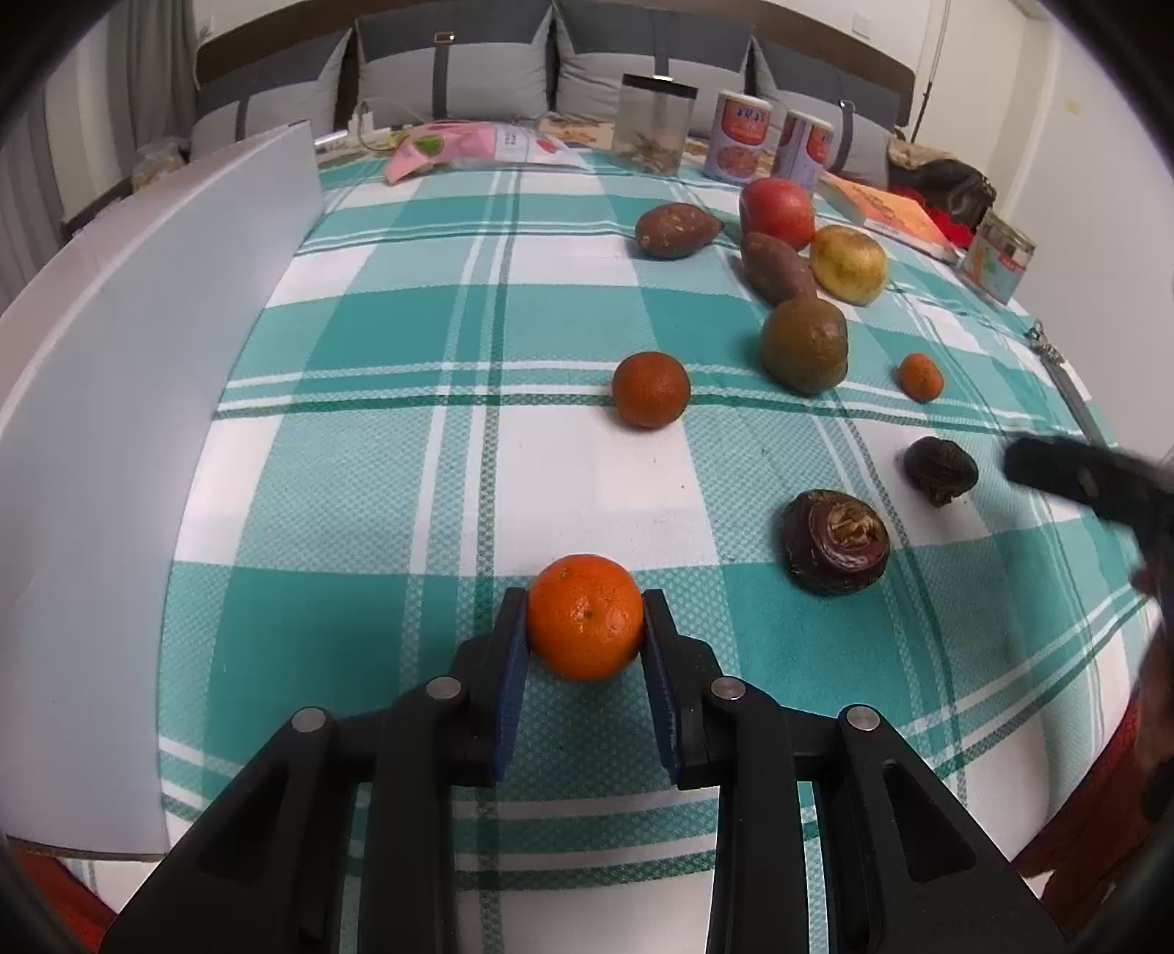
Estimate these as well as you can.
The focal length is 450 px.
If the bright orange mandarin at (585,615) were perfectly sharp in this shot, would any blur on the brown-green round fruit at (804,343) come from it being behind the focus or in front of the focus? behind the focus
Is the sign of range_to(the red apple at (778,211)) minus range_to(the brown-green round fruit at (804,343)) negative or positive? positive
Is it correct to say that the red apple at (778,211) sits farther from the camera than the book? no
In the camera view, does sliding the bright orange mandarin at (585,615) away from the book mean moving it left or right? left
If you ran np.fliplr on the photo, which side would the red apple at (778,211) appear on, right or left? left
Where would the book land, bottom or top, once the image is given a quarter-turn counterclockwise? top
